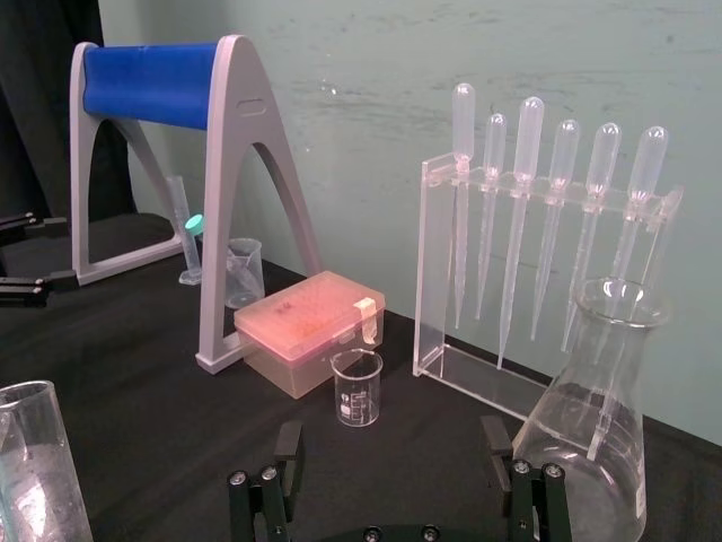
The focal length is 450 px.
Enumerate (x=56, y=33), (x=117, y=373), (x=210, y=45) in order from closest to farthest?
(x=210, y=45) < (x=117, y=373) < (x=56, y=33)

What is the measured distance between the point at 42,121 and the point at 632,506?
97.9cm

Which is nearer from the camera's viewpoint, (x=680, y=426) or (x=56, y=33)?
(x=680, y=426)

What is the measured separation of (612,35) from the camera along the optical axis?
482mm

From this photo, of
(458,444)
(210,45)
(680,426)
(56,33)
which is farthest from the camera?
(56,33)

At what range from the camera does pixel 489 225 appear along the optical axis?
32.6cm

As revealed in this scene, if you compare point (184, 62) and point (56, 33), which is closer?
point (184, 62)

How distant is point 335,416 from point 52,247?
56.9 centimetres

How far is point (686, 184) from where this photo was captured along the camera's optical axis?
482 millimetres

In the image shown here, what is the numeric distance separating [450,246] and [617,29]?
334 mm

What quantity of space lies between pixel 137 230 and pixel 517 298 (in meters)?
0.617

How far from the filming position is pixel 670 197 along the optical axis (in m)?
0.250

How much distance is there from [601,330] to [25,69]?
3.097 feet

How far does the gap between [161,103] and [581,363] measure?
40.0 cm

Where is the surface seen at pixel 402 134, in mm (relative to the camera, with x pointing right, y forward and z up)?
(59, 712, 230)

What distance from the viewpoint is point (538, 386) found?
36.9cm

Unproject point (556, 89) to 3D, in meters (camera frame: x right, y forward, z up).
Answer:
(0.235, 0.541, 0.231)

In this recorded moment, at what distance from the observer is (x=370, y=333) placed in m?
0.417

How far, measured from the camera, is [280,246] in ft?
3.365

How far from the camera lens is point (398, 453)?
0.321 metres

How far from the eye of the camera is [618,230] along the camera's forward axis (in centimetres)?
51.7

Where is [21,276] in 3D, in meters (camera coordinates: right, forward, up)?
(-0.460, 0.590, 0.003)
